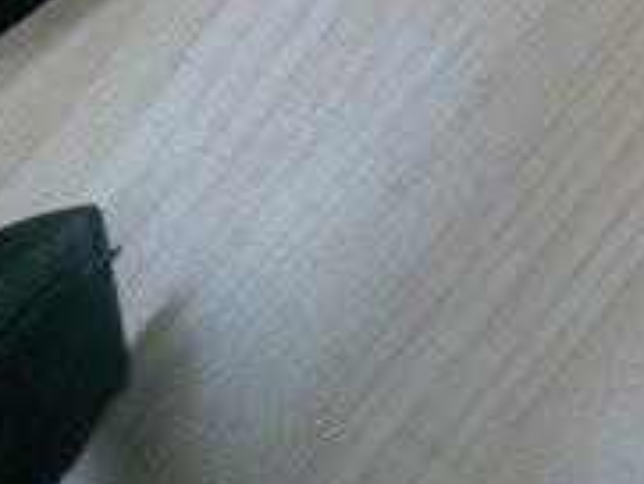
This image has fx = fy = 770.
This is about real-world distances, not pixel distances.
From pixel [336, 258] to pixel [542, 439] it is 35 mm.
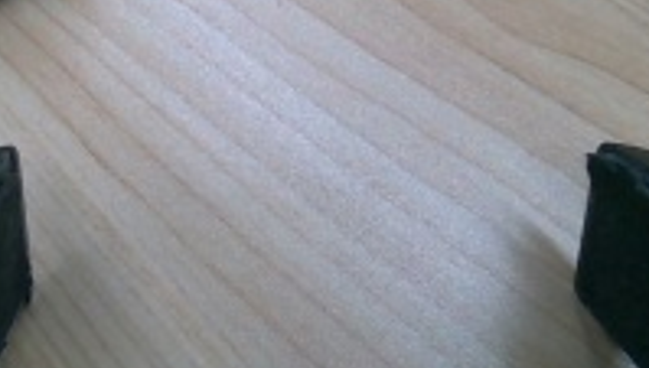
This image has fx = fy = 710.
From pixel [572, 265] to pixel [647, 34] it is 49 mm.
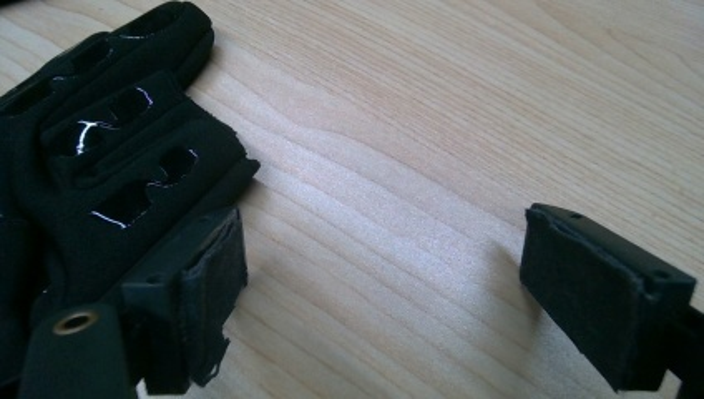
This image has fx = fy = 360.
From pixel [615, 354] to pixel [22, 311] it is 129 mm.
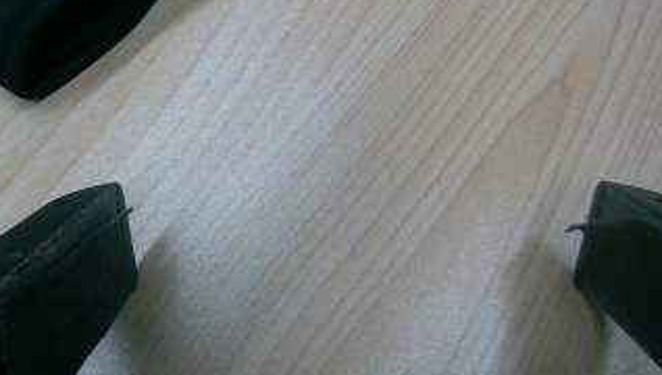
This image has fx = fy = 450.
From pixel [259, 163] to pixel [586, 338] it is 79 mm.
